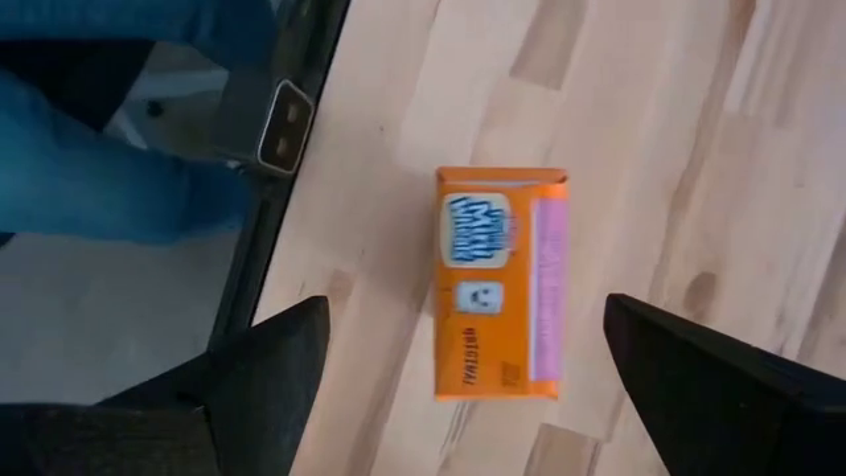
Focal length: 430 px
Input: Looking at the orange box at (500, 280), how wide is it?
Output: Approximately 4 centimetres
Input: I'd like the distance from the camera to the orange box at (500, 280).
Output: Approximately 13 centimetres
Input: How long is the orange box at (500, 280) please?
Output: Approximately 7 centimetres
